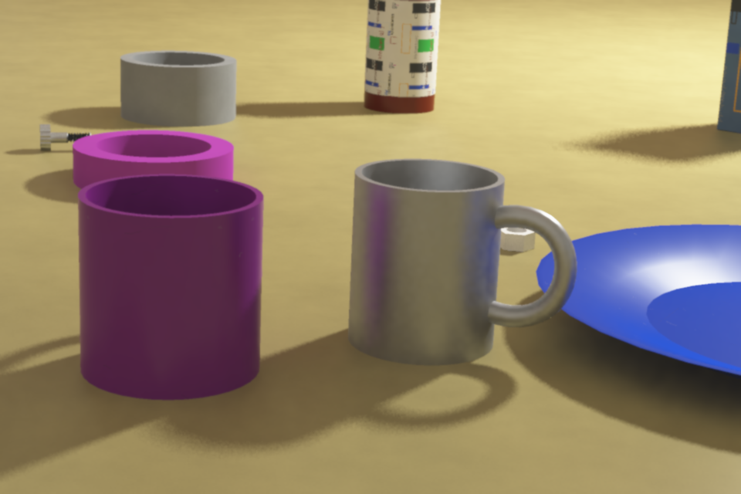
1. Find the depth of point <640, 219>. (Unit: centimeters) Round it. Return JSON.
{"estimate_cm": 87}
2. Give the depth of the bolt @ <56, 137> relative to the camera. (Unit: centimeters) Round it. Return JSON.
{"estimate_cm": 99}
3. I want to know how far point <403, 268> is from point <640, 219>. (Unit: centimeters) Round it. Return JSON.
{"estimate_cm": 32}
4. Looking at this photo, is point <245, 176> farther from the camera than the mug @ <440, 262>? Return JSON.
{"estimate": true}
